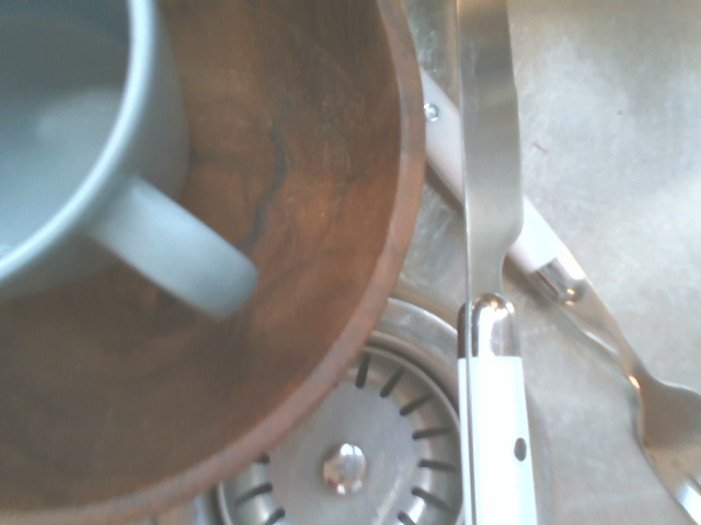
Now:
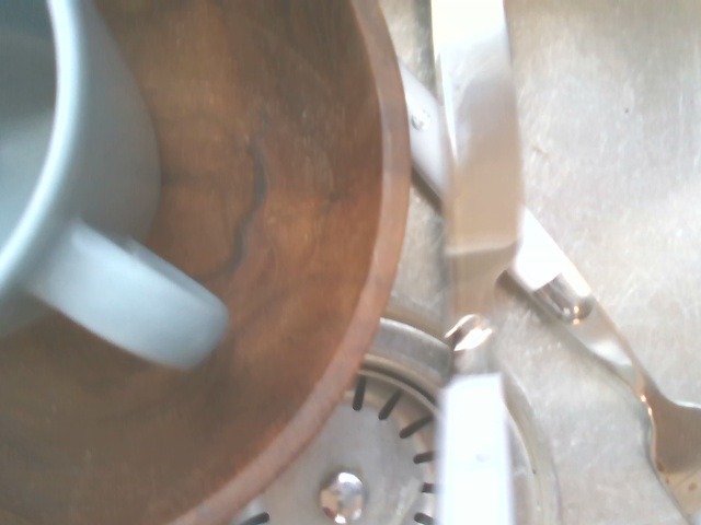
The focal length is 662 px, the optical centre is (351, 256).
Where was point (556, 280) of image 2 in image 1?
[552, 264]
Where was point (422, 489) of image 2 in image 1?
[419, 464]
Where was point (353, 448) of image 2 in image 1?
[357, 422]
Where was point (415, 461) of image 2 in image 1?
[414, 437]
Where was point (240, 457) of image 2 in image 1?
[261, 409]
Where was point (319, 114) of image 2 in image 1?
[339, 103]
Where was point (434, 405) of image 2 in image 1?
[435, 383]
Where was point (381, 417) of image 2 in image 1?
[382, 394]
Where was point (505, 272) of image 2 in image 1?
[507, 255]
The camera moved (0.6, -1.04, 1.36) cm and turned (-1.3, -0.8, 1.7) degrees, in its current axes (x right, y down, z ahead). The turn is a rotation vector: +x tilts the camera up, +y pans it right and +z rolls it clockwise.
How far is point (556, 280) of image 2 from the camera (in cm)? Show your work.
In image 1: (552, 264)
Lens distortion: small
Without the rotation = (552, 264) rotated by (1.3, 0.8, -1.7) degrees = (562, 243)
Shift in y = 243 - 280 = -37 px
Pixels from centre = 243 - 256 = -13 px
Depth = (focal length * move down - pixels from centre * move ahead) / shift = (662 * (-1.04) - (-13) * 1.36) / (-37) = (-688.48 - (-17.68)) / (-37) = -670.8 / (-37) = 18.1 cm
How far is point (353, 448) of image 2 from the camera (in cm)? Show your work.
In image 1: (357, 422)
Lens distortion: small
Without the rotation = (357, 422) rotated by (1.3, 0.8, -1.7) degrees = (371, 406)
Shift in y = 406 - 448 = -42 px
Pixels from centre = 406 - 256 = 150 px
Depth = (focal length * move down - pixels from centre * move ahead) / shift = (662 * (-1.04) - 150 * 1.36) / (-42) = (-688.48 - 204) / (-42) = -892.48 / (-42) = 21.2 cm
